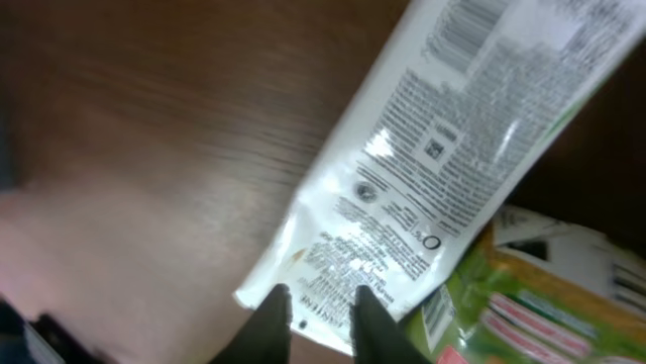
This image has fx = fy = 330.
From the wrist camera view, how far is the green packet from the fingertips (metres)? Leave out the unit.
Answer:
0.060
